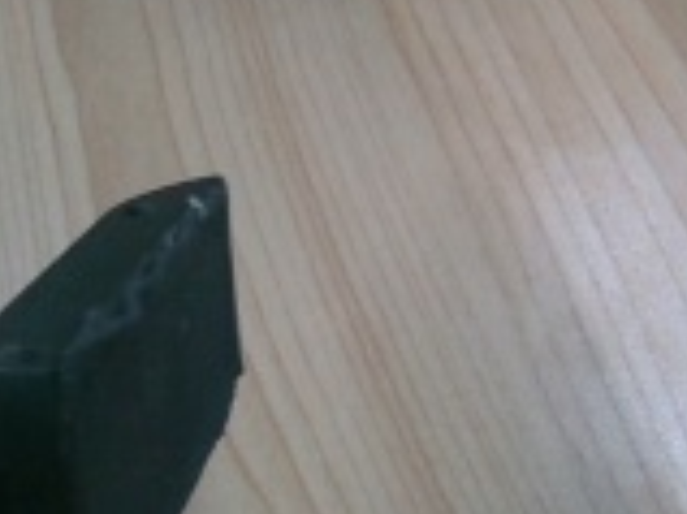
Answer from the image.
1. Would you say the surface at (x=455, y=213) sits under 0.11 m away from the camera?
No.
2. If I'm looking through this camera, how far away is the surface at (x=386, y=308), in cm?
Approx. 17.1 cm.
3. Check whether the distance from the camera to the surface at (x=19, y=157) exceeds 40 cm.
No.
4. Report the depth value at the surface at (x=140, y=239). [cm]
Approx. 8.6 cm.
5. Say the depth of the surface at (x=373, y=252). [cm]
Approx. 17.6 cm.
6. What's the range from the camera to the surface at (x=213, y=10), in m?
Approx. 0.207 m.
